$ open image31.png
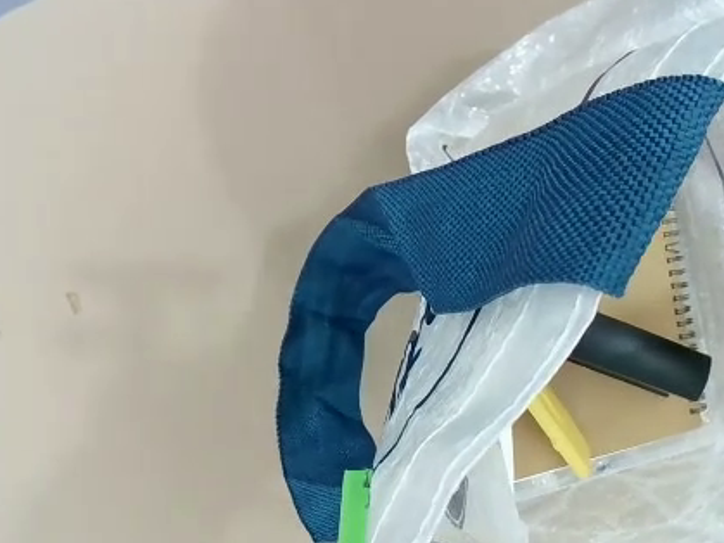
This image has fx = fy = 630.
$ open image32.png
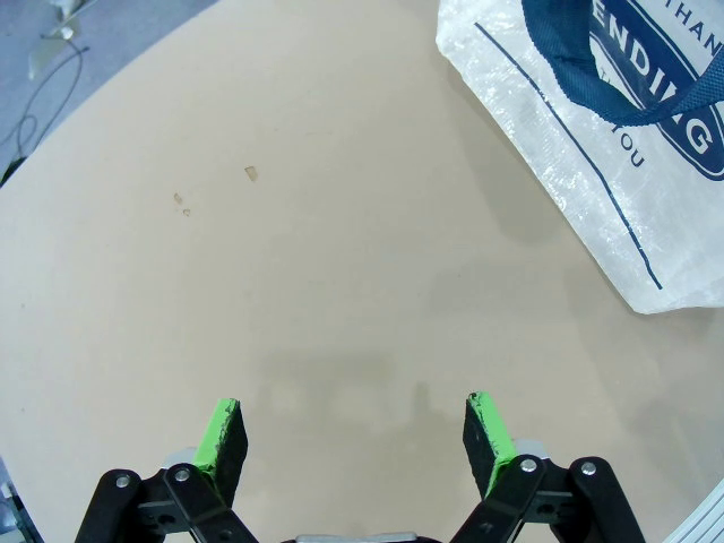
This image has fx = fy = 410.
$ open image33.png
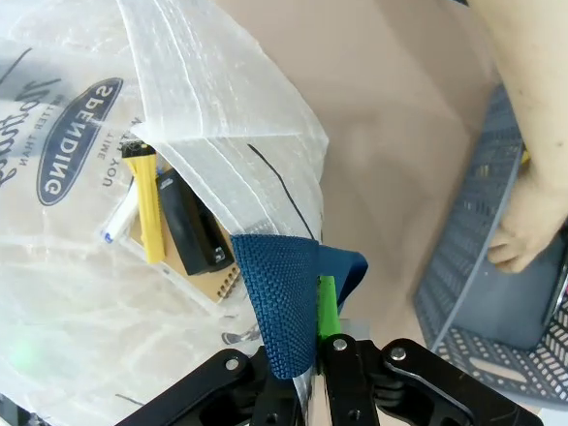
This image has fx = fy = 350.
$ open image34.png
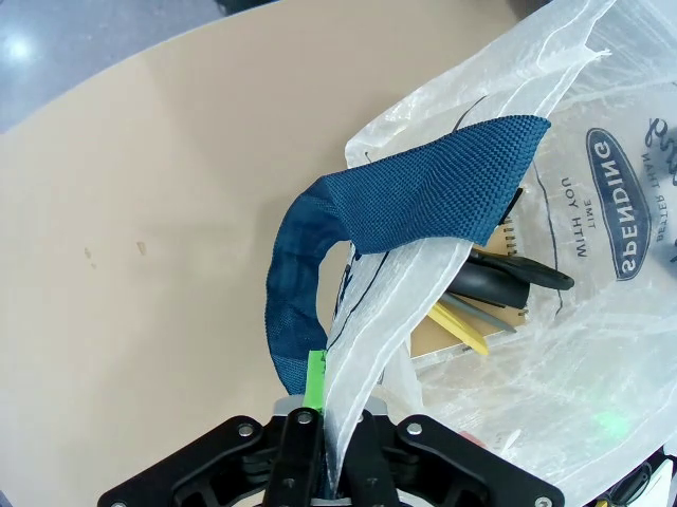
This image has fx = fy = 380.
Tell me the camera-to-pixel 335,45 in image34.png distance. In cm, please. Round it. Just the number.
36

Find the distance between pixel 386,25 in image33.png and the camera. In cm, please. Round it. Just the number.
32

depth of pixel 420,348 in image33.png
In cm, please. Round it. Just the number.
10

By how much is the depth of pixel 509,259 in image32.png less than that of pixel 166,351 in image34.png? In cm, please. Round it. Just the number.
10

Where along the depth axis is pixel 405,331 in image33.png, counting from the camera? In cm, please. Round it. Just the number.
35

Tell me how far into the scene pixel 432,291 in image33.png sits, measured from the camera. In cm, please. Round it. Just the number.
29

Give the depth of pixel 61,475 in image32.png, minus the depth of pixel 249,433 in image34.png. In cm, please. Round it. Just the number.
18

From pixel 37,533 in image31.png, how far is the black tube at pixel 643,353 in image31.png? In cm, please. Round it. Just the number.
32

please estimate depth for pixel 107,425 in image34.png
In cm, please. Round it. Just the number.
34

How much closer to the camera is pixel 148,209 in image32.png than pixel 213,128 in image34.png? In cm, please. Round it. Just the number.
6

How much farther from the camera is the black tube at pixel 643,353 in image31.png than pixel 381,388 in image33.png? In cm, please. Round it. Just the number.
17

